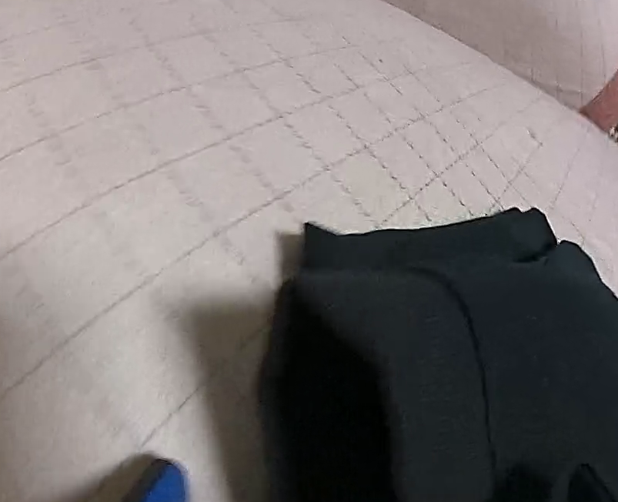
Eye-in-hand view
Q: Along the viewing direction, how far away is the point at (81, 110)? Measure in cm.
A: The point at (81, 110) sits about 16.6 cm away.
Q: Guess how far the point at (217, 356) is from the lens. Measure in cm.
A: Roughly 13.6 cm from the viewpoint.
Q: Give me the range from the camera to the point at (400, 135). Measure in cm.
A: Somewhere near 25.8 cm.
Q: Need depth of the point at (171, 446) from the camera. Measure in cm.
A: Maybe 11.4 cm.
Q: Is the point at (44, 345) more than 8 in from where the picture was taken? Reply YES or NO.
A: NO
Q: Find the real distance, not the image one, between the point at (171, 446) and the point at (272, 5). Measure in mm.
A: They're about 278 mm apart.
